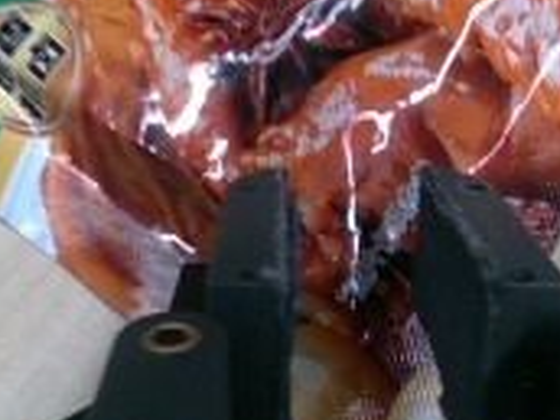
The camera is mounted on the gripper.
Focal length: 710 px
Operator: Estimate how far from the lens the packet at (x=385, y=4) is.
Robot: 114 millimeters
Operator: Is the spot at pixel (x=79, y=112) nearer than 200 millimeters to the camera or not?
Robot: yes
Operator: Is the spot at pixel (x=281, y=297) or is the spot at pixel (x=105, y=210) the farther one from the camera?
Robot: the spot at pixel (x=105, y=210)
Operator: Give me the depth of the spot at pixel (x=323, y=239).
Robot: 106 millimeters
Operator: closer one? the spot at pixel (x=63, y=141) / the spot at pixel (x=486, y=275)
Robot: the spot at pixel (x=486, y=275)
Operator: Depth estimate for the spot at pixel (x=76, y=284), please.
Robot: 118 millimeters
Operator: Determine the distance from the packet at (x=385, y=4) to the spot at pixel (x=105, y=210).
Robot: 58 millimeters
